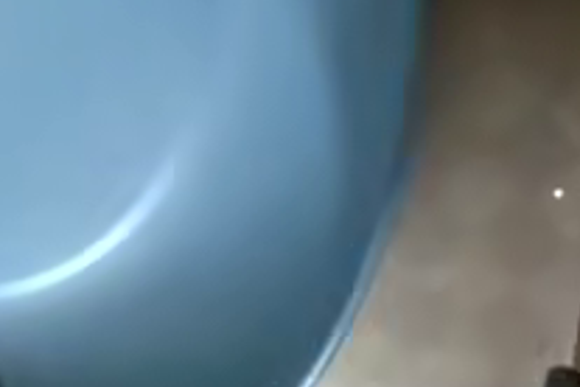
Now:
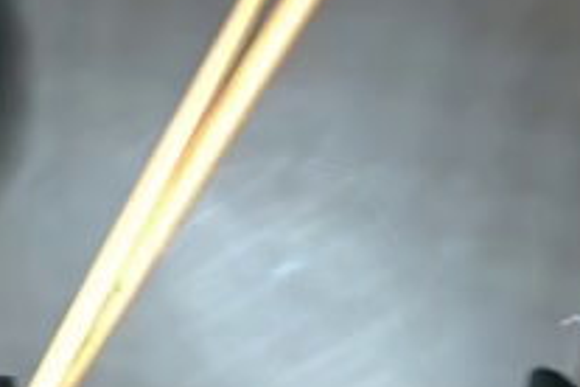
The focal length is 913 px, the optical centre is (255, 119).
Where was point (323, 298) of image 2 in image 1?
out of view
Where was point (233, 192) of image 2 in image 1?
out of view
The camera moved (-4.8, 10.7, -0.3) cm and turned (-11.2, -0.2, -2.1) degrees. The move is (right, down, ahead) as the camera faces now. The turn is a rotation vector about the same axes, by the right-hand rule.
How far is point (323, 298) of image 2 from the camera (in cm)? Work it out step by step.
In image 1: out of view, so can't triangulate
Estimated depth ≈ 24.2 cm
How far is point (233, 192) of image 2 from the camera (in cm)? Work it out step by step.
In image 1: out of view, so can't triangulate
Estimated depth ≈ 24.0 cm
